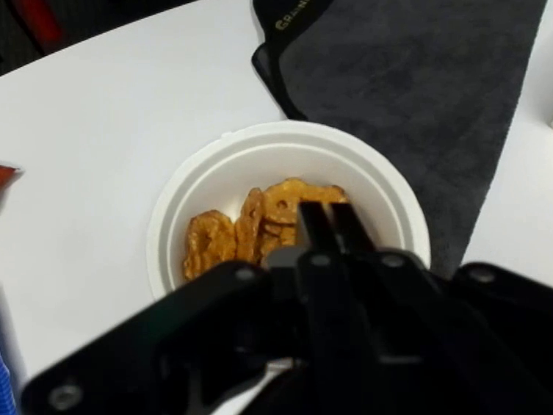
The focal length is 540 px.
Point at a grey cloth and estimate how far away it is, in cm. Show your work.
Pixel: (391, 56)
Opposite edges: (260, 22), (518, 97)
Span in pixels = √((518 − 260)² + (97 − 22)²) = 269 px
Actual span ≈ 19.9 cm
Depth = focal length × actual span ÷ span in pixels = 540 × 19.9 ÷ 269 = 39.9 cm
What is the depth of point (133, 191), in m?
0.392
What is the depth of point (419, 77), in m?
0.394
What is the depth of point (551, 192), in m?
0.352
